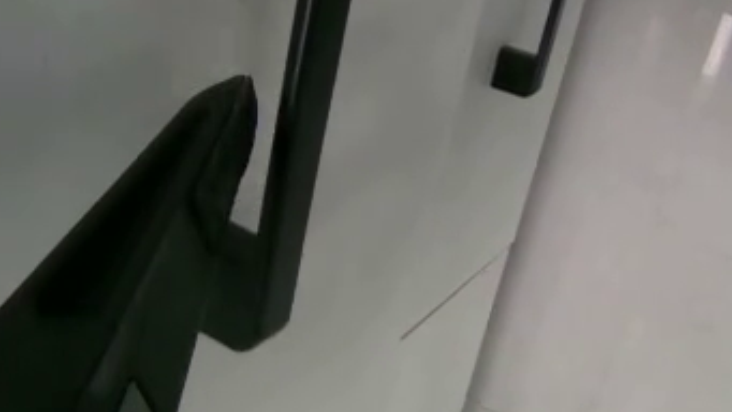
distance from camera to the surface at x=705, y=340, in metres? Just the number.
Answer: 0.504
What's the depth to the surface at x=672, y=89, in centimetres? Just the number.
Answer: 47.4
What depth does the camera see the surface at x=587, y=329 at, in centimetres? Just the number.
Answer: 56.1
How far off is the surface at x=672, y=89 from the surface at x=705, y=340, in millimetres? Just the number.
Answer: 189
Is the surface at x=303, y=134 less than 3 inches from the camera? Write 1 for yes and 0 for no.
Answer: 0
